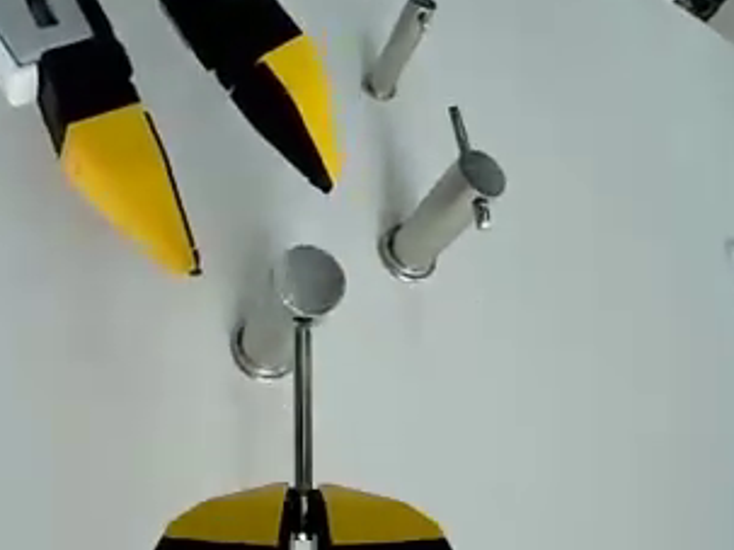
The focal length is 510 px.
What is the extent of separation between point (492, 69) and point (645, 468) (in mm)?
256

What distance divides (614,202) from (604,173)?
22 mm

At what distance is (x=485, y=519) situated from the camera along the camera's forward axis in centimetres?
18.6

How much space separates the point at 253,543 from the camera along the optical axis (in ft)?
0.26

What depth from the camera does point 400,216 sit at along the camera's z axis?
0.760ft

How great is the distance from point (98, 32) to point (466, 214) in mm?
129

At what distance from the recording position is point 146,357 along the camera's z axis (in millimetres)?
167

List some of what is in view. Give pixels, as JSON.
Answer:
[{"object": "cotter pin", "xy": [304, 393]}]

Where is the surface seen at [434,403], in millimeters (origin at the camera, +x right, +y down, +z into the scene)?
(28, 51, 200)

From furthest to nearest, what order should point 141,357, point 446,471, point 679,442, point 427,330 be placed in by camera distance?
point 679,442 → point 427,330 → point 446,471 → point 141,357

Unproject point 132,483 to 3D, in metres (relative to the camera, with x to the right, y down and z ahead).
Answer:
(-0.075, 0.070, 0.147)

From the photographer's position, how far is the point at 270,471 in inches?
6.55

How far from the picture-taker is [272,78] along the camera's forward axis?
0.14m

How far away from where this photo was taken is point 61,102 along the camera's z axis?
0.10 metres

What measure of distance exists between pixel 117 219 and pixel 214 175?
0.10 metres

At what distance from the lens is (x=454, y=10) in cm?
33.2

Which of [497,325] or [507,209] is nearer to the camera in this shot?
[497,325]

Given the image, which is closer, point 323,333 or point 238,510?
point 238,510
